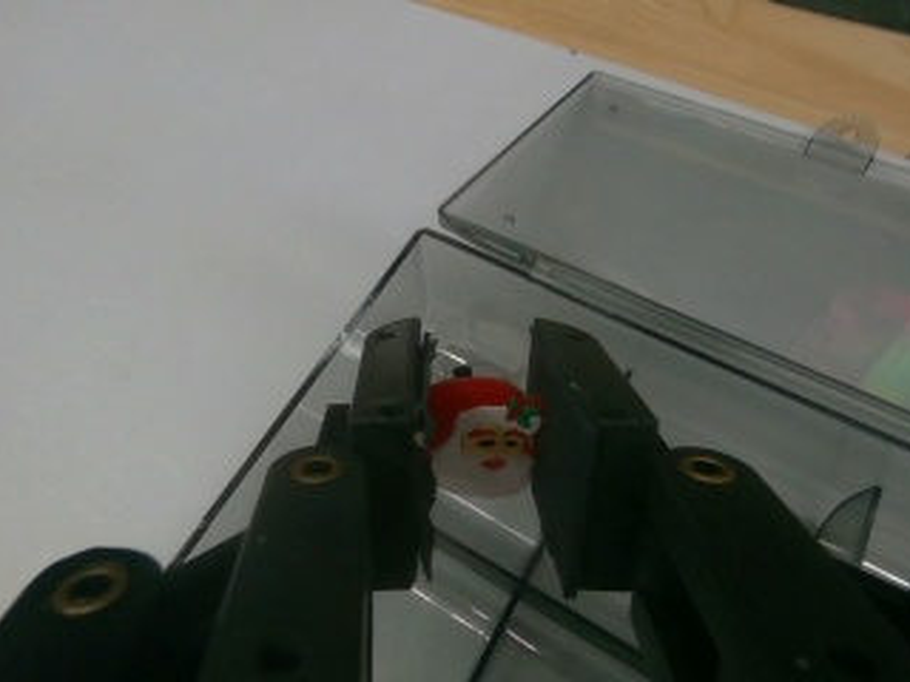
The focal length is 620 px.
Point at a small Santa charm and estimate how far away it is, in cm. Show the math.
Position in the image: (484, 413)
Opposite edges: (484, 379), (484, 495)
Apparent size = 495 - 379 = 116 px
Physical size ≈ 1.8 cm
Distance from the camera = focal length × physical size / apparent size = 620 × 1.8 / 116 = 9.6 cm
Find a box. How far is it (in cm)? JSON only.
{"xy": [780, 268], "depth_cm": 19.9}
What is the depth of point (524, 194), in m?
0.221
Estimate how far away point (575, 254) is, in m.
0.207
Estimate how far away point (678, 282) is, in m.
0.199
